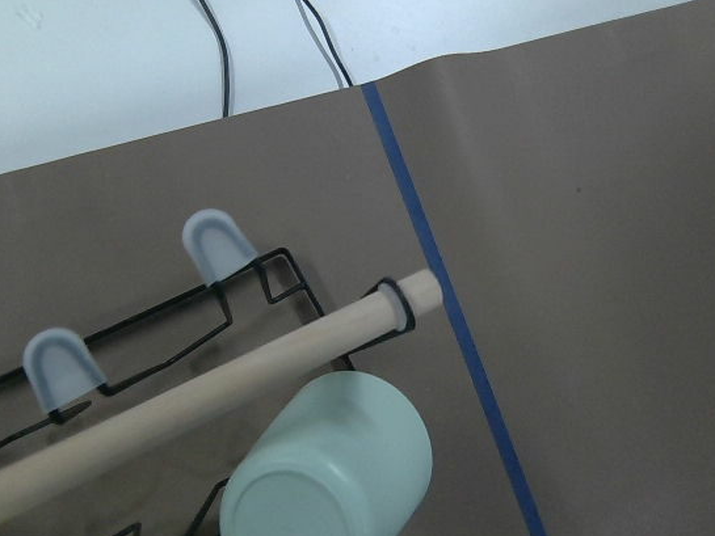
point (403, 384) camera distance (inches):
15.0
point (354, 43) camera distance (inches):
20.9
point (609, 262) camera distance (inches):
16.8
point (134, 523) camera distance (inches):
13.1
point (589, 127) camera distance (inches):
17.6
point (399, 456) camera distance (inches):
9.4
